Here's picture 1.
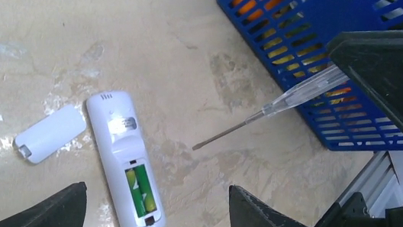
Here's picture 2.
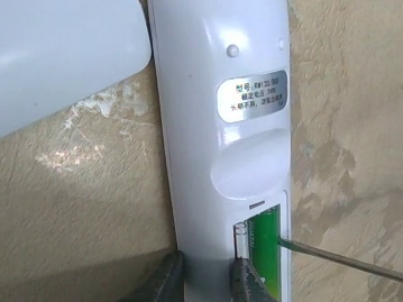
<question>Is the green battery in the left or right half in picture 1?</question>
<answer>left</answer>
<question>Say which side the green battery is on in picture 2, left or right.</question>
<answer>right</answer>
